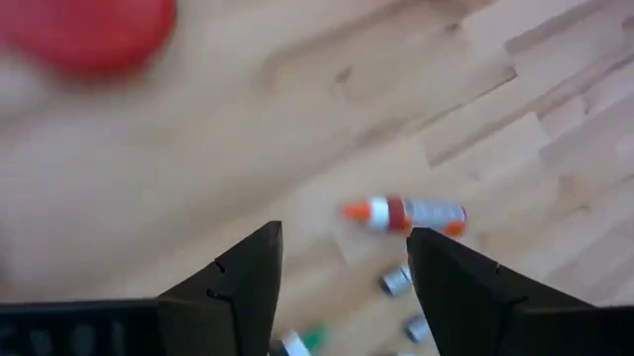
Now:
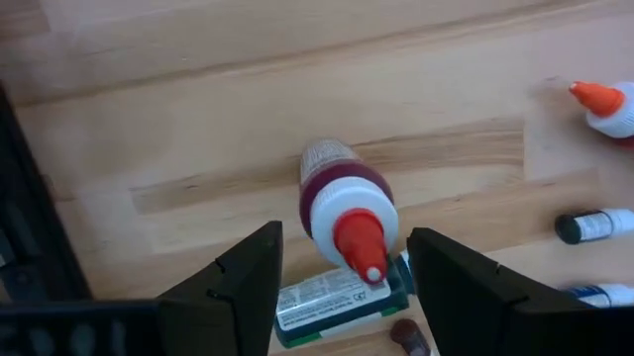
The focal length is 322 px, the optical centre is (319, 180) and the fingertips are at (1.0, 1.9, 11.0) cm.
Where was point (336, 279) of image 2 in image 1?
out of view
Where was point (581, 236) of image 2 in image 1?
[392, 293]
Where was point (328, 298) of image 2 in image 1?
out of view
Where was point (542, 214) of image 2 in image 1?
[369, 279]
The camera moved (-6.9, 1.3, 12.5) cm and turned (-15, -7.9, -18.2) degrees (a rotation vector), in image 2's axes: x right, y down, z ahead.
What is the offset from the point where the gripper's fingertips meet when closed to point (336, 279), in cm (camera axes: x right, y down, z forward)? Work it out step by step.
In image 1: out of view, so can't triangulate
Depth ≈ 18.0 cm
Right of the camera = (x − centre x) × depth / focal length = (336 − 319) × 18.0 / 322 = 1.0 cm
Down from the camera = (y − centre y) × depth / focal length = (279 − 180) × 18.0 / 322 = 5.5 cm
From the fingertips = (right, down, depth) − fingertips = (1.0, 5.5, 18.0) − (1.0, 1.9, 11.0) = (0.0, 3.6, 7.0) cm
Between the fingers? no
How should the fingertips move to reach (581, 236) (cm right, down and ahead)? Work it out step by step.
In image 1: (392, 293)
Lens distortion: small
Corrected for the turn = (392, 293) rotated by (15, 7.9, 18.2) degrees = (408, 231)
Parallax in x = 408 − 581 = -173 px
Pixels from centre = 408 − 319 = 89 px
Depth = (focal length × move right − pixels from centre × move ahead) / parallax = (322 × (-6.9) − 89 × 12.5) / (-173) = (-2221.8 − 1112.5) / (-173) = -3334.3 / (-173) = 19.3 cm
Right of the camera ≈ 16.0 cm
Down from the camera ≈ 3.4 cm
From the fingertips = (right, down, depth) − fingertips = (16.0, 3.4, 19.3) − (1.0, 1.9, 11.0) = (15.0, 1.5, 8.3) cm
Between the fingers? no
